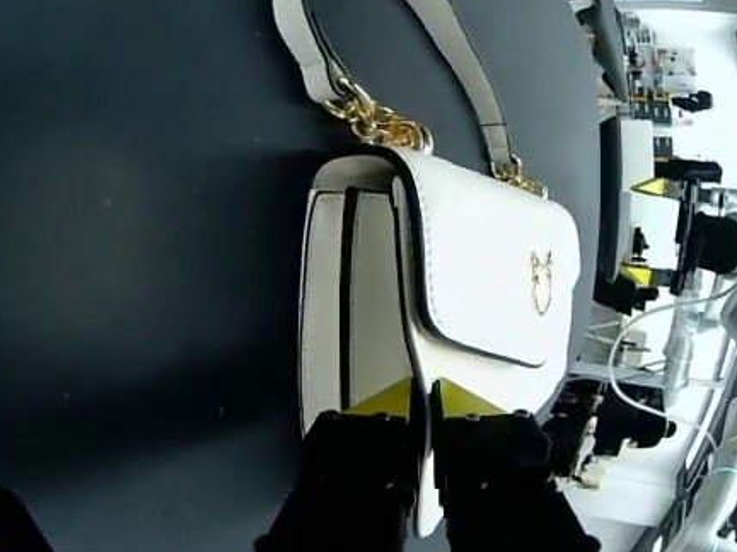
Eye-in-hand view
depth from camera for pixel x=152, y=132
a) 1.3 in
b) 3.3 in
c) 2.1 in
b)
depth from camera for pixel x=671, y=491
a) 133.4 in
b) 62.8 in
a)
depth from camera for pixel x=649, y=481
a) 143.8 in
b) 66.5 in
a)
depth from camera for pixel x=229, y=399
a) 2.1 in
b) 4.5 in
b)
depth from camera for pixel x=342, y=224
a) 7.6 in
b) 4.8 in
b)
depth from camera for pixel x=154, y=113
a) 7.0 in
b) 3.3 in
b)
